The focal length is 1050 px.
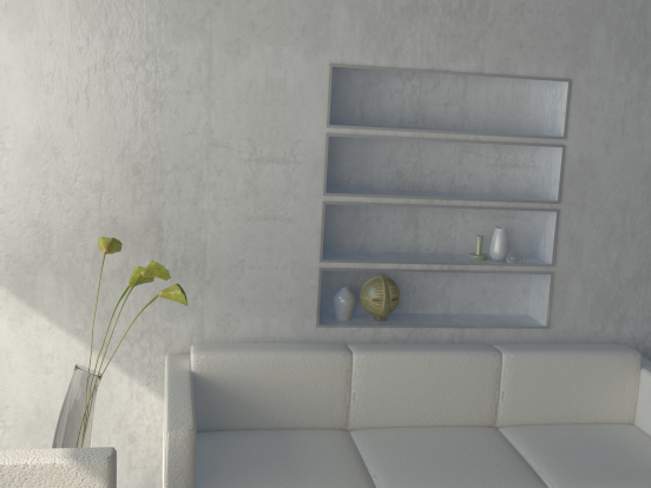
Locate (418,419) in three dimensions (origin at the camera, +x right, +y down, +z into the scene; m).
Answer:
(0.34, 0.65, 3.85)

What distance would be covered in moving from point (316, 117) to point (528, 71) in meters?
0.83

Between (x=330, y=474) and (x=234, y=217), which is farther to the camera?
(x=234, y=217)

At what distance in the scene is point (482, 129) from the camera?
4.15 meters

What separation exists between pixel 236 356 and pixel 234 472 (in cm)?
48

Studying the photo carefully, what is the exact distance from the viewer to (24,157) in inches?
146

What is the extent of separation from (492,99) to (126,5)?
1444mm

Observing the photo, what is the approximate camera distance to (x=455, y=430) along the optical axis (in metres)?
3.81

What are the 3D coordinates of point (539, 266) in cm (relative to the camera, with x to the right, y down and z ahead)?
(84, 9, 406)

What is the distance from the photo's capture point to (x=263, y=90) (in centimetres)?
378

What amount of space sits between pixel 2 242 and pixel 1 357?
1.37 feet

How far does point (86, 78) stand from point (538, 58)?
5.39 ft

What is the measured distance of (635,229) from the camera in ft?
13.4

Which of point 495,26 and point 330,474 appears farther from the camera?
point 495,26

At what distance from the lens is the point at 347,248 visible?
416 centimetres

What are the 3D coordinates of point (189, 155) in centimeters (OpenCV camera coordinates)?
(-48, -32, 379)

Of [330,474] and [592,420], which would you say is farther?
[592,420]

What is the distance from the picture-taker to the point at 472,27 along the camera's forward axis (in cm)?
385

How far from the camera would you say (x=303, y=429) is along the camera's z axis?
12.4ft

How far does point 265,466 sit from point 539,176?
167 cm

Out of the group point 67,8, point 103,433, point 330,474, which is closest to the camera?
point 330,474

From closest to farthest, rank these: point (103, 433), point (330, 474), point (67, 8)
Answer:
point (330, 474) → point (67, 8) → point (103, 433)

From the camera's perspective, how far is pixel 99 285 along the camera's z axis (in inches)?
151
